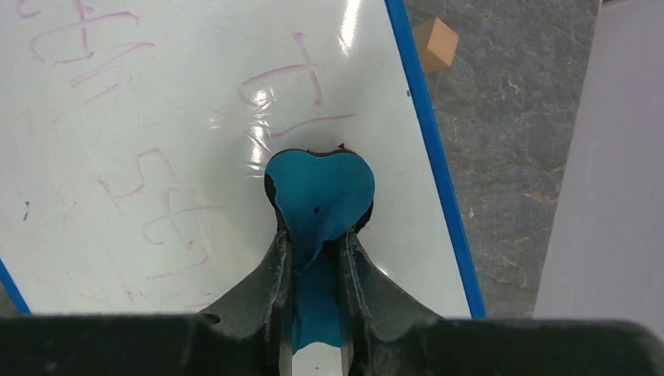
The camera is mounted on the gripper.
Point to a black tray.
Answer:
No black tray visible.
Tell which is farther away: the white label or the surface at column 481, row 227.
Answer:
No white label in this image.
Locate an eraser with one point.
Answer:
column 319, row 189
